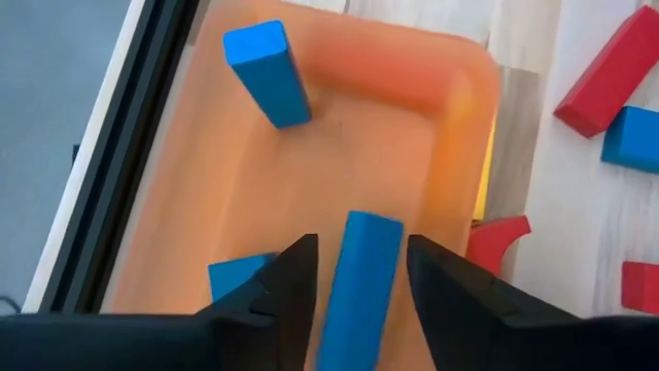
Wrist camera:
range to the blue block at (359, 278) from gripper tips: 1.5 cm.
